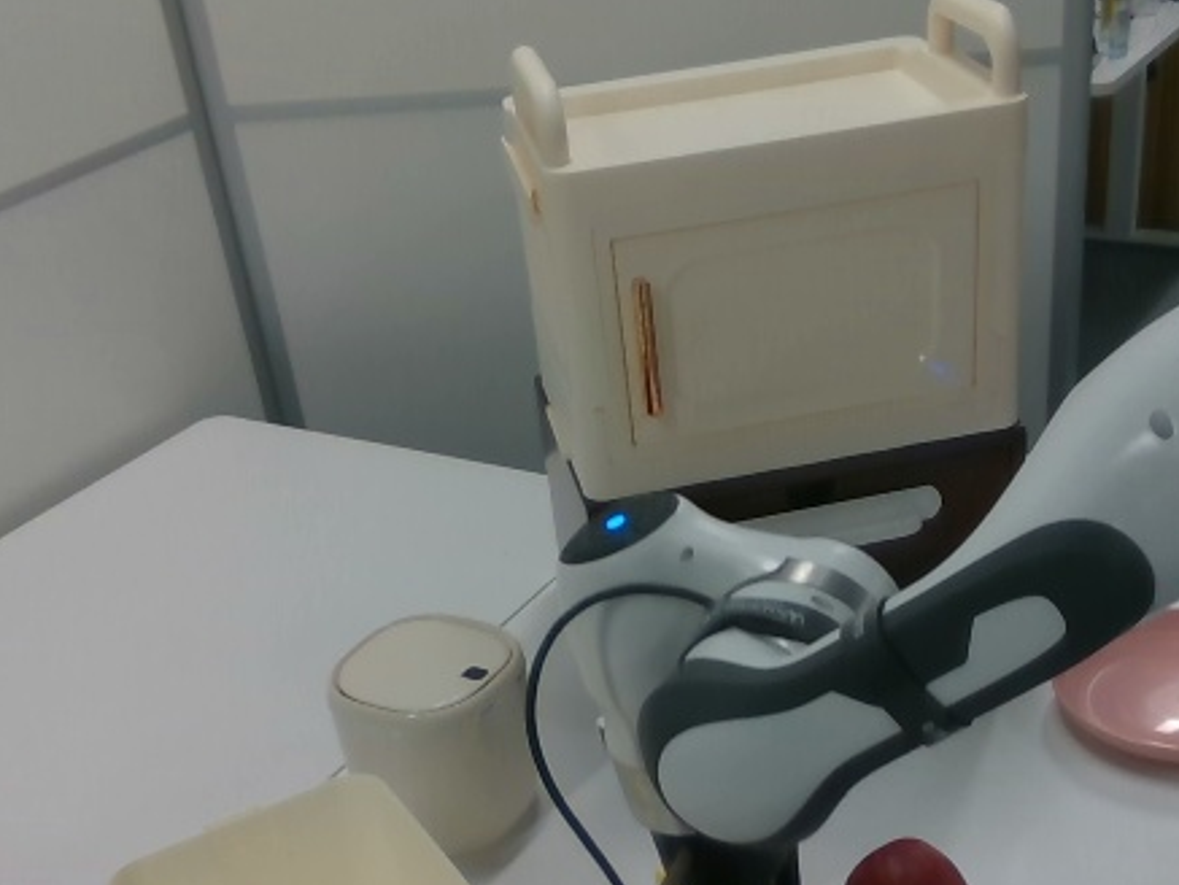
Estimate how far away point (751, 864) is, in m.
0.919
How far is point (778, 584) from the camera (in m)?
0.799
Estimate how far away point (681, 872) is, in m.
0.925
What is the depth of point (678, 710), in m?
0.744
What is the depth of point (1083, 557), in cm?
65.2
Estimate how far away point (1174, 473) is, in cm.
64.6
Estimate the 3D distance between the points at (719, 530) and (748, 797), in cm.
15.3
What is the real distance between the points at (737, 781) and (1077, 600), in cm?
17.4
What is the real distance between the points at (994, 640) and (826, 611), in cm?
12.6
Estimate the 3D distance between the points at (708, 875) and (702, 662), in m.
0.203
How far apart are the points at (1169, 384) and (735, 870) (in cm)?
38.9
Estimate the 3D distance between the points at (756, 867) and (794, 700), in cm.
22.8
